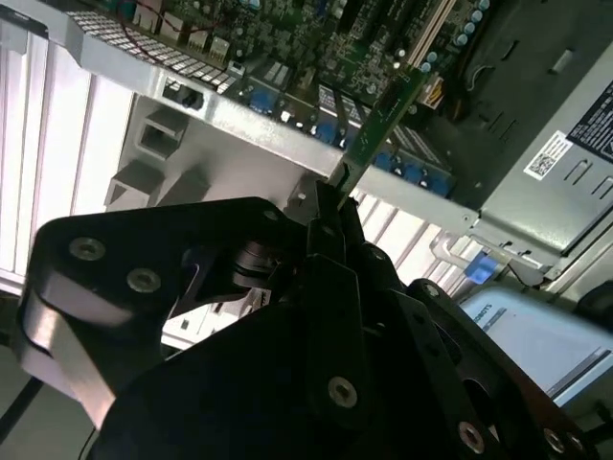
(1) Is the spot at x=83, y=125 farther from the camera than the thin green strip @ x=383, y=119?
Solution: Yes.
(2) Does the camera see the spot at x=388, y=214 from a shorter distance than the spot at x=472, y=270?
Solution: No.
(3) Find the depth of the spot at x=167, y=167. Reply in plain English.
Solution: About 38.1 centimeters from the camera.
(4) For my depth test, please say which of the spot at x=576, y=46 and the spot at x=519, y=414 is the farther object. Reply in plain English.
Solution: The spot at x=576, y=46, by depth.
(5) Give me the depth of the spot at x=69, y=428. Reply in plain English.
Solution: Its depth is about 158.1 centimeters.
